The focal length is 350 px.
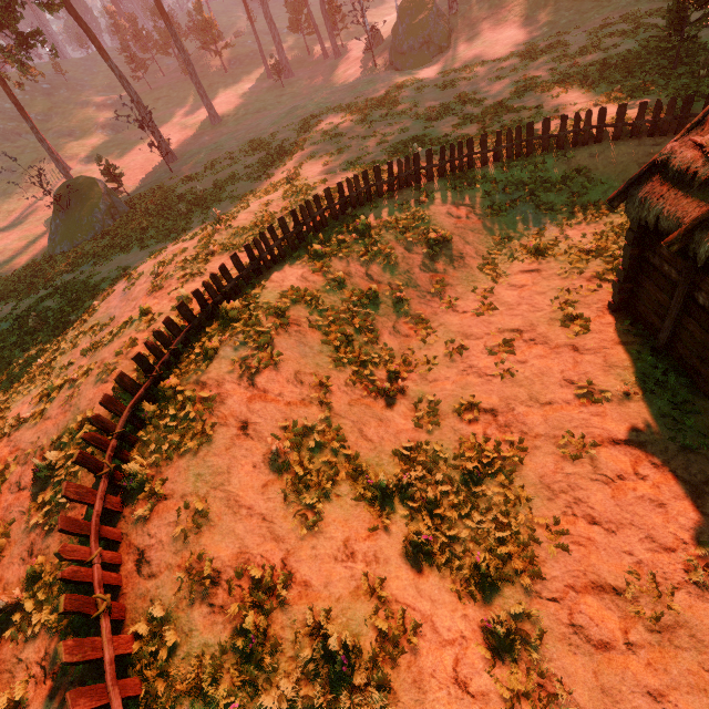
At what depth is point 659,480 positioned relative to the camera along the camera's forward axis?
7012mm

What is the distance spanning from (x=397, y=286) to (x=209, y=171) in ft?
85.3

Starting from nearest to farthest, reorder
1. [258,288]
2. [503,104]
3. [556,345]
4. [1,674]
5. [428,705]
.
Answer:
[428,705] < [1,674] < [556,345] < [258,288] < [503,104]

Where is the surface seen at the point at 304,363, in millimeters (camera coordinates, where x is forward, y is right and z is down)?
(9891, -1406, 263)

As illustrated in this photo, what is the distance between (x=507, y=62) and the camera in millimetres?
26750

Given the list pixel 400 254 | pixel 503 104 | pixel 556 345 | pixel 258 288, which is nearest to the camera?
pixel 556 345

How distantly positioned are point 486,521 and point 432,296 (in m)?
7.71

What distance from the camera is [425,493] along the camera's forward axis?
324 inches

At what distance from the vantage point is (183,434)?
7.92 m

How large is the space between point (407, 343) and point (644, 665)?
8568 mm

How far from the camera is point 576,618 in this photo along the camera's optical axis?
238 inches

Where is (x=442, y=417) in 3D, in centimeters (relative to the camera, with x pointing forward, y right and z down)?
(951, 236, 168)

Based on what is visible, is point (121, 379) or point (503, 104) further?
point (503, 104)

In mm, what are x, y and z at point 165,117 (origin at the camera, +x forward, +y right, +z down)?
(51125, -27240, -34110)

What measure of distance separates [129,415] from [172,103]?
214 feet

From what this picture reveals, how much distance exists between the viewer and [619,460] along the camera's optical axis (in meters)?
7.47

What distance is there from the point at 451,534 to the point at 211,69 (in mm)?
77727

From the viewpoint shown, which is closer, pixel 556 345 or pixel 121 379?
pixel 121 379

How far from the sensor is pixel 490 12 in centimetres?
3388

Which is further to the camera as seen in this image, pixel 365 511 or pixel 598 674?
pixel 365 511

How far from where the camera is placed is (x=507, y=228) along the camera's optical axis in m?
14.3

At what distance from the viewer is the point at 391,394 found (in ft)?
33.2

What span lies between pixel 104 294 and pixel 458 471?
61.5 ft
